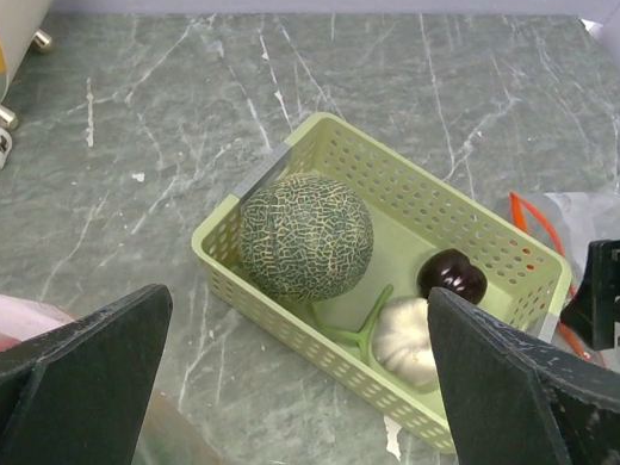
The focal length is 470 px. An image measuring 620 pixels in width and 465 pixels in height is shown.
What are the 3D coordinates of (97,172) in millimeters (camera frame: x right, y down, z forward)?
(-222, -63, 488)

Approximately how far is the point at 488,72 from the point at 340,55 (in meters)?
0.23

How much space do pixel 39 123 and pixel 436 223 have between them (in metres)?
0.44

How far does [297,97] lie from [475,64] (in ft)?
0.98

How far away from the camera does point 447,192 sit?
457 millimetres

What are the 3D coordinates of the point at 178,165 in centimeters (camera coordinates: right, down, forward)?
(-14.4, -7.3, 51.2)

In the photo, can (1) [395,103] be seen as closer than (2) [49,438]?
No

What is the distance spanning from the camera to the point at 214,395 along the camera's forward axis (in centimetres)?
39.7

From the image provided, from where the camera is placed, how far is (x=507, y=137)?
63.6cm

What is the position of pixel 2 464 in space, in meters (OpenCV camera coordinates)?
(-0.046, 0.035, 0.069)

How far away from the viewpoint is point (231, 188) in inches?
20.05

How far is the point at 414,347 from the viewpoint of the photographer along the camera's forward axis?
0.42 meters

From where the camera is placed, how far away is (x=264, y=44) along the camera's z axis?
0.64m

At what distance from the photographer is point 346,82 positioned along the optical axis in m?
0.63

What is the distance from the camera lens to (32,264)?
426 mm

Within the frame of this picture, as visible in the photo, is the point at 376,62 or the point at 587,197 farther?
the point at 376,62

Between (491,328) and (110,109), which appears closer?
(491,328)

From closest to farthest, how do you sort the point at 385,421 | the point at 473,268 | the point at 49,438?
1. the point at 49,438
2. the point at 385,421
3. the point at 473,268

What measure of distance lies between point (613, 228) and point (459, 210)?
267 mm

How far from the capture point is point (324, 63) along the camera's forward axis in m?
0.64

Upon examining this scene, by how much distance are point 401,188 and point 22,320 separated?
1.178 ft

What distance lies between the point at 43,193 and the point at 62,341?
1.416 ft

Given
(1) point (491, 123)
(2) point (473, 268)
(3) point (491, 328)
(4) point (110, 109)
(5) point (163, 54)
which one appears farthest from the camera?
(1) point (491, 123)
